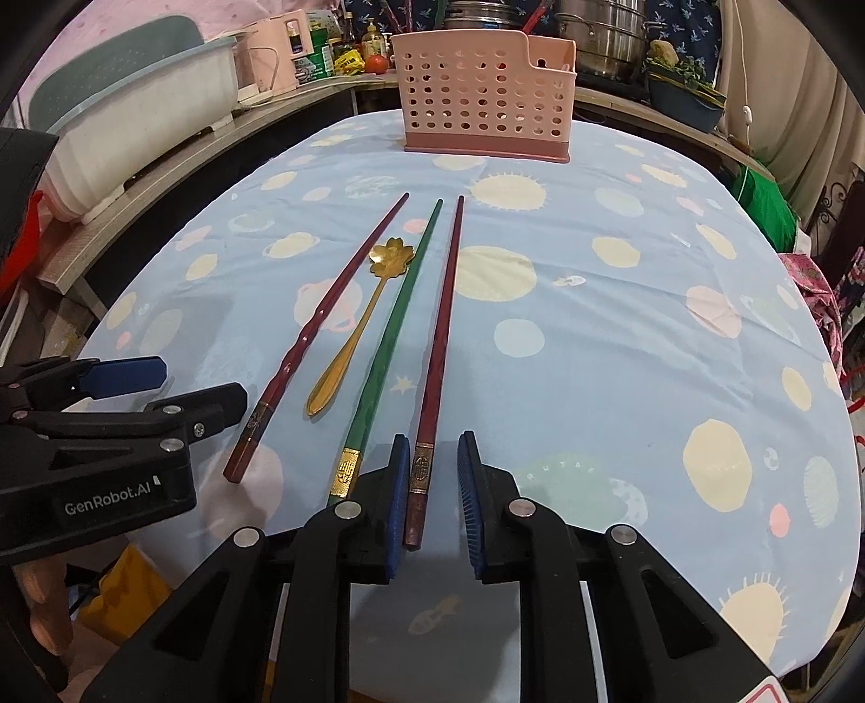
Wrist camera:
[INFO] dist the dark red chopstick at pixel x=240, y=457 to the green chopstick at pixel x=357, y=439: 0.057 meters
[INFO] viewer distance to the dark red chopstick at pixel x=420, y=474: 0.122 meters
